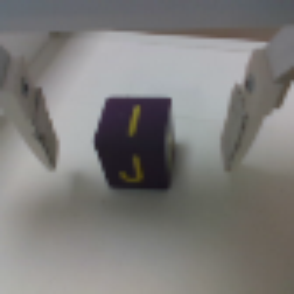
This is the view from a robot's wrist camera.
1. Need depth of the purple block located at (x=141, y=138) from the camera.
6.1 inches.
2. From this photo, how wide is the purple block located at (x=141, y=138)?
1.3 inches.
